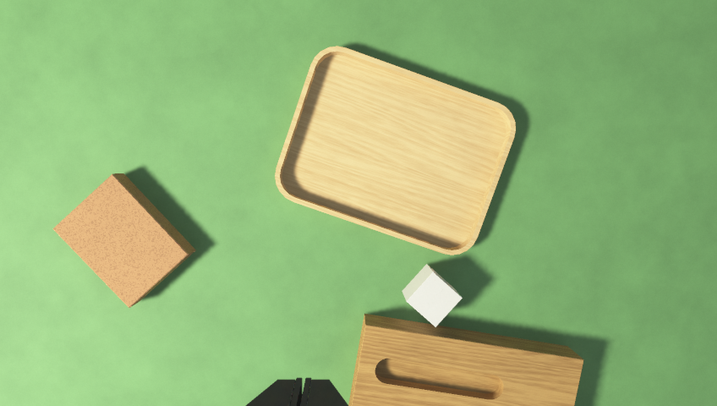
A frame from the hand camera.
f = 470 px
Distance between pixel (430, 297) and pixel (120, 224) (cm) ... 29.5
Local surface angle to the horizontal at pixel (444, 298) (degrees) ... 0
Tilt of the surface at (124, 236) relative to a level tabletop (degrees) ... 0
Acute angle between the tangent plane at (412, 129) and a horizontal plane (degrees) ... 0
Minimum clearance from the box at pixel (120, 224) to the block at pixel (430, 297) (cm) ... 20.7
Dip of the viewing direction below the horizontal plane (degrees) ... 86
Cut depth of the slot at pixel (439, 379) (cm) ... 1.2
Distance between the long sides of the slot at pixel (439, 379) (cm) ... 2.5
